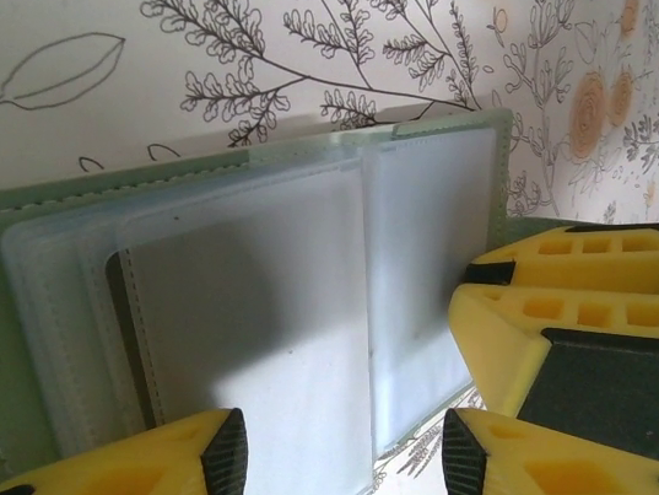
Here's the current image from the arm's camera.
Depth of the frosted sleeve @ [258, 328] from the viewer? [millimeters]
103
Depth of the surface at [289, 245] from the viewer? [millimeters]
105
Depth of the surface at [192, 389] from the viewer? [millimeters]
95
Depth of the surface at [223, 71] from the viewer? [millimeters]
94
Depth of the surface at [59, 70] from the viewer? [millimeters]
76
